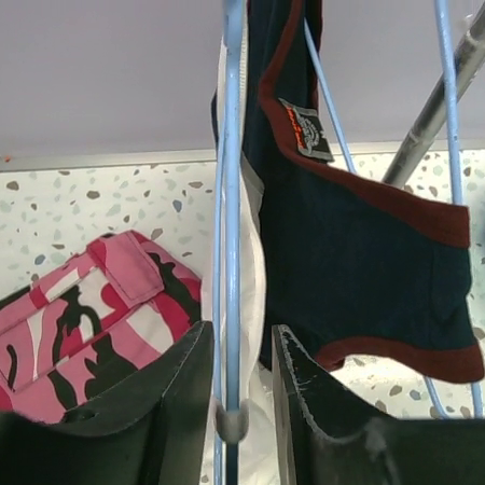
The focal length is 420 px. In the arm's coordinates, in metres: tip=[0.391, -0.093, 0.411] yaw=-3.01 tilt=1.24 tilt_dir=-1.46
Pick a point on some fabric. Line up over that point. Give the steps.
Fabric: pixel (370, 277)
Spot straight below the gripper: (235, 408)
Error right in the picture ≈ 0.072 m
Error up in the picture ≈ 0.048 m
Picture right, in the arm's axes = (cos(yaw), sin(yaw)) = (cos(-3.01), sin(-3.01)) = (-0.991, -0.131)
Picture up, in the arm's axes = (-sin(yaw), cos(yaw)) = (0.131, -0.991)
Move = error right × picture right + error up × picture up = 0.072 × (-0.991, -0.131) + 0.048 × (0.131, -0.991) = (-0.065, -0.057) m
New position = tip + move = (0.391, -0.093) + (-0.065, -0.057) = (0.326, -0.150) m
Length of the move = √((-0.065)² + (-0.057)²) = 0.086 m
Lined up before the move (within 0.02 m)? 0.086 ≥ 0.02, so no
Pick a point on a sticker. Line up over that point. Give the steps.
Sticker: pixel (313, 144)
Spot straight below the gripper: (235, 408)
Error right in the picture ≈ 0.046 m
Error up in the picture ≈ 0.142 m
Picture right, in the arm's axes = (cos(yaw), sin(yaw)) = (cos(-3.01), sin(-3.01)) = (-0.991, -0.131)
Picture up, in the arm's axes = (-sin(yaw), cos(yaw)) = (0.131, -0.991)
Move = error right × picture right + error up × picture up = 0.046 × (-0.991, -0.131) + 0.142 × (0.131, -0.991) = (-0.027, -0.147) m
New position = tip + move = (0.391, -0.093) + (-0.027, -0.147) = (0.364, -0.240) m
Length of the move = √((-0.027)² + (-0.147)²) = 0.149 m
Lined up before the move (within 0.02 m)? 0.149 ≥ 0.02, so no
